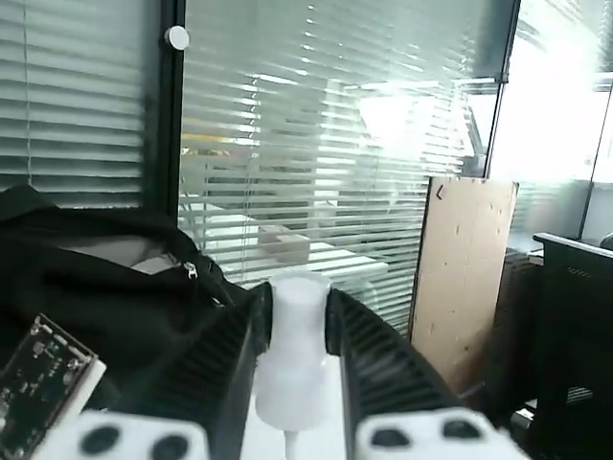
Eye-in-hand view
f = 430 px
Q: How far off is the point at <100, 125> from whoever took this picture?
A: 55.7 cm
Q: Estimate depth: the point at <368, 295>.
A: 102.2 cm
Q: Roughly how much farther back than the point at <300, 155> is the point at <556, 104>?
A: 53.1 cm
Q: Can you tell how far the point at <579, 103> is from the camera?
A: 143.3 cm
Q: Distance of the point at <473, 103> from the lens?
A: 109.8 cm
